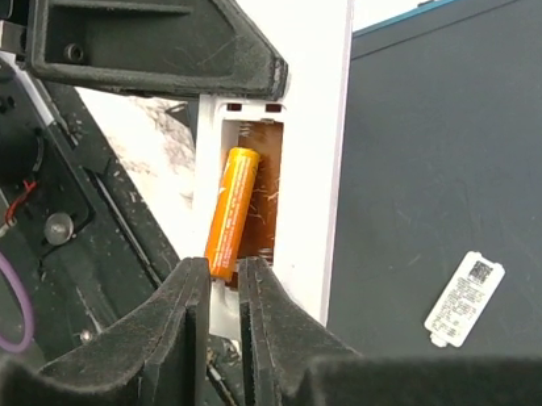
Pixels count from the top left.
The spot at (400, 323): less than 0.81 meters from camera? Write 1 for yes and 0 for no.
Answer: 1
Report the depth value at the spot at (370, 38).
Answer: The spot at (370, 38) lies at roughly 0.368 meters from the camera.
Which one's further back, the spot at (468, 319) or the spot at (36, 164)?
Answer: Depth comparison of the spot at (468, 319) and the spot at (36, 164): the farther is the spot at (36, 164).
